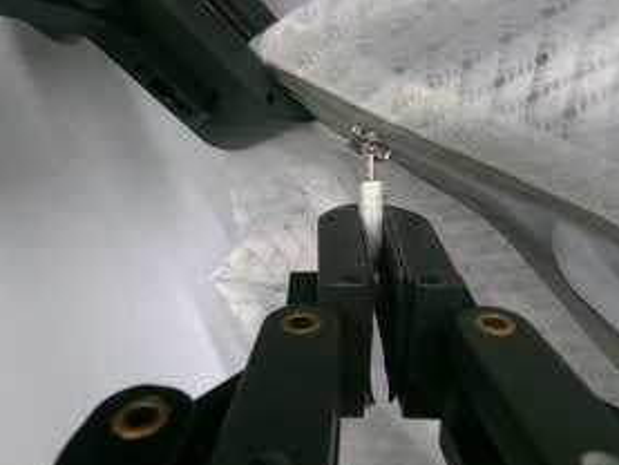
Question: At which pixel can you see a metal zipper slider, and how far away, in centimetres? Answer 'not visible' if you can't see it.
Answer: 369,139, 9 cm

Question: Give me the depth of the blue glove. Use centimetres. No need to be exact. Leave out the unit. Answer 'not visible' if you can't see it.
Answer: not visible

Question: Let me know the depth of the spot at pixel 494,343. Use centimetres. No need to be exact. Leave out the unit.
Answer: 6

